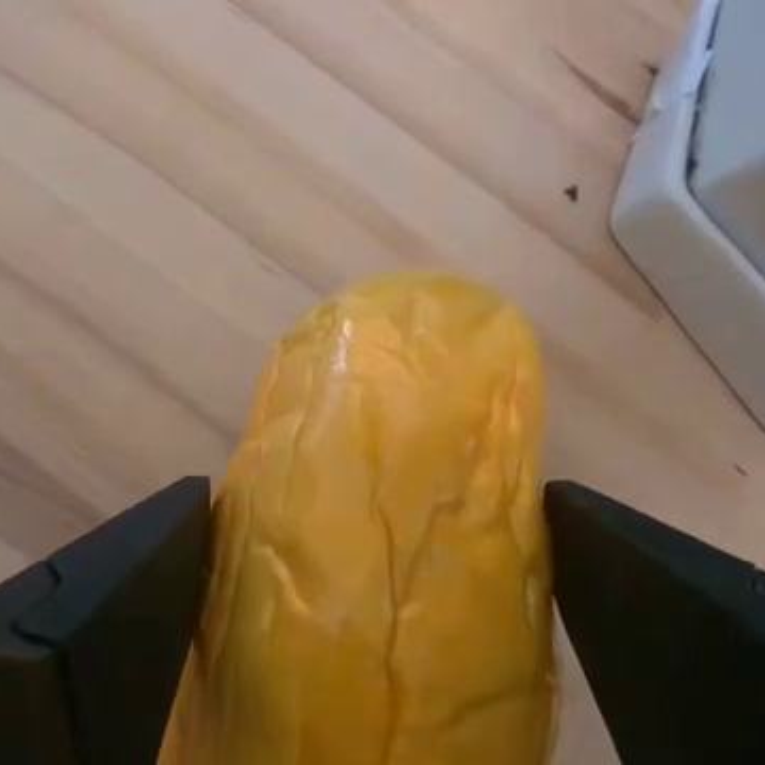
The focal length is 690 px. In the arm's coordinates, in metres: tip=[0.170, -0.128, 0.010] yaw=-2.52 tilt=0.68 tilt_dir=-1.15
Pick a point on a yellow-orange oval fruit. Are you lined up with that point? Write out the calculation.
Yellow-orange oval fruit: at (383, 489)
Spot straight below the gripper: (389, 503)
Error right in the image ≈ -0.005 m
Error up in the image ≈ 0.000 m
Image right, in the arm's axes = (cos(yaw), sin(yaw)) = (cos(-2.52), sin(-2.52)) = (-0.813, -0.582)
Image up, in the arm's axes = (-sin(yaw), cos(yaw)) = (0.582, -0.813)
Move = error right × image right + error up × image up = -0.005 × (-0.813, -0.582) + 0.000 × (0.582, -0.813) = (0.004, 0.003) m
Target = tip + move = (0.170, -0.128) + (0.004, 0.003) = (0.174, -0.125) m
Length of the move = √(0.004² + 0.003²) = 0.005 m
Lined up (within 0.02 m)? 0.005 < 0.02, so yes
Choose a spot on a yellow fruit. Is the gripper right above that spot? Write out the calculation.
Yellow fruit: at (266, 530)
Spot straight below the gripper: (389, 503)
Error right in the image ≈ -0.020 m
Error up in the image ≈ -0.005 m
Image right, in the arm's axes = (cos(yaw), sin(yaw)) = (cos(-2.52), sin(-2.52)) = (-0.813, -0.582)
Image up, in the arm's axes = (-sin(yaw), cos(yaw)) = (0.582, -0.813)
Move = error right × image right + error up × image up = -0.020 × (-0.813, -0.582) + (-0.005) × (0.582, -0.813) = (0.013, 0.016) m
Target = tip + move = (0.170, -0.128) + (0.013, 0.016) = (0.183, -0.112) m
Length of the move = √(0.013² + 0.016²) = 0.021 m
Lined up (within 0.02 m)? 0.021 ≥ 0.02, so no
